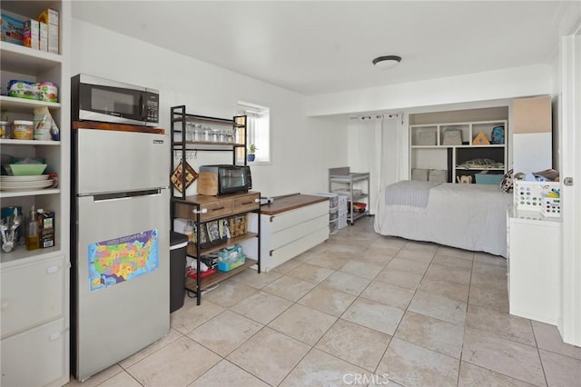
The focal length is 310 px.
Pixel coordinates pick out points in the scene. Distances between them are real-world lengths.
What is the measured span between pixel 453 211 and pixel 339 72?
2.45 m

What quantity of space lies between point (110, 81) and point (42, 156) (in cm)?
64

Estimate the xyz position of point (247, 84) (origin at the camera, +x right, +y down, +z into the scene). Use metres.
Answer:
(-0.56, -1.40, 3.95)

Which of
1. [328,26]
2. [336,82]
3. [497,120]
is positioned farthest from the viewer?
[497,120]

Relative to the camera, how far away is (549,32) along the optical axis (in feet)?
8.80

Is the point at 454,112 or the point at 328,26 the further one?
the point at 454,112

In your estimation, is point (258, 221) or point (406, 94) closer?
point (258, 221)

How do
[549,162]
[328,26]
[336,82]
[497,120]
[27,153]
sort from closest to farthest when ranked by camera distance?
[27,153] → [328,26] → [549,162] → [336,82] → [497,120]

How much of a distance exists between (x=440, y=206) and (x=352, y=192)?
5.81 feet

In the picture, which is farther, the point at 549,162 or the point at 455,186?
the point at 455,186

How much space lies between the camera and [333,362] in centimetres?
194

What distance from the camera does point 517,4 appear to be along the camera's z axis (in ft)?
7.24

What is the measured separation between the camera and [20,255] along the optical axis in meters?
1.58

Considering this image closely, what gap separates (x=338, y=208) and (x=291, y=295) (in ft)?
8.96

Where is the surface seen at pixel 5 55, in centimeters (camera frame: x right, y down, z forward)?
(-148, -72, 159)

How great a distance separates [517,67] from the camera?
3645mm

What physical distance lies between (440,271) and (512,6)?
8.44 feet

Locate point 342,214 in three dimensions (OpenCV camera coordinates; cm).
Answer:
(94, 38, 553)

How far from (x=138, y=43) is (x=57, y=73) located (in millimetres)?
1251

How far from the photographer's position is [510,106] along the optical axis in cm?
443

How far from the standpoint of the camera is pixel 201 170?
325cm

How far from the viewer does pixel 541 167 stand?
3369 mm

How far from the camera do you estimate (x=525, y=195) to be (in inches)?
105
